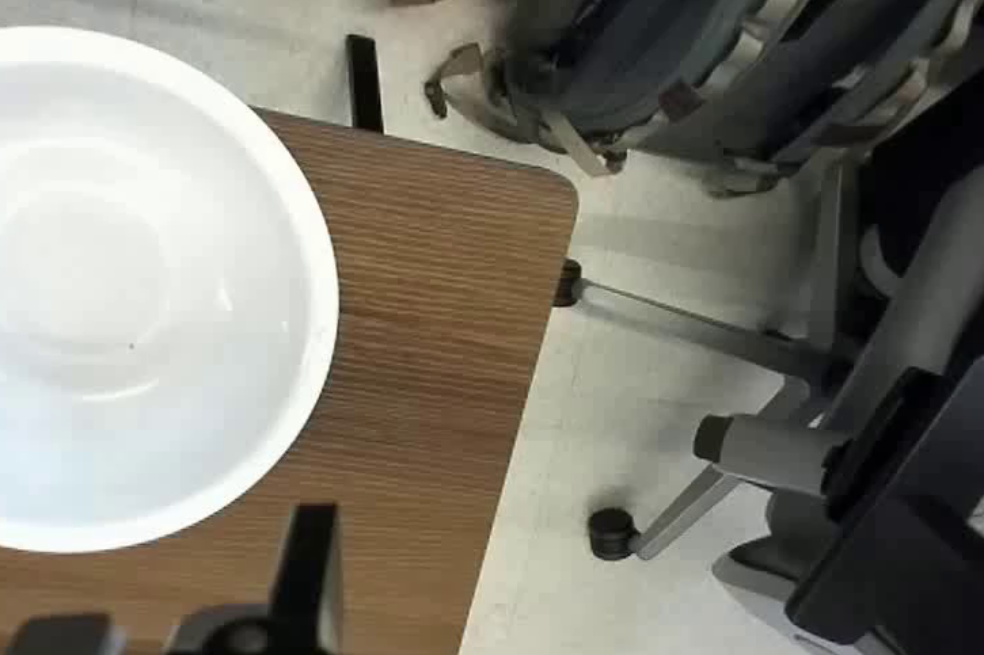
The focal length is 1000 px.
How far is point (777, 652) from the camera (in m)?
1.512
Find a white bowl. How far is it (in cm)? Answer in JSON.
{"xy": [52, 274], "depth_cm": 43.9}
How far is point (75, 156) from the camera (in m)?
0.419
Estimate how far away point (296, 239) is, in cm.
39.2
